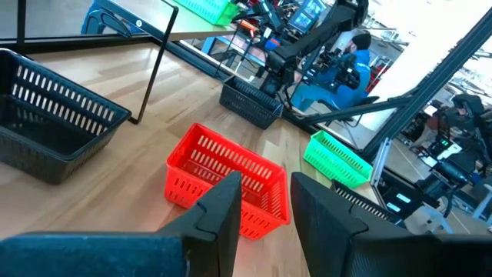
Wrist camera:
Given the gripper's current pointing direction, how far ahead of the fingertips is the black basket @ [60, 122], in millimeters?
Still 197mm.

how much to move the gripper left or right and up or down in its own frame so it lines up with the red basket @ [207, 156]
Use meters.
Move 0.071m left and 0.095m down.

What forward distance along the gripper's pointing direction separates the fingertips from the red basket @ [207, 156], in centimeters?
24.7cm more.

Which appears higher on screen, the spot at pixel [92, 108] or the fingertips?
The spot at pixel [92, 108] is higher in the camera image.

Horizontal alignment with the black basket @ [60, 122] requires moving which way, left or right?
From what I can see, left.

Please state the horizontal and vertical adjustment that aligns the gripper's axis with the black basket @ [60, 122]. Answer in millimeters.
Move the gripper 243mm left and 28mm down.

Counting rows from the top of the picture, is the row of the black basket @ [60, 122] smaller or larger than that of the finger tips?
The row number is smaller for the black basket @ [60, 122].

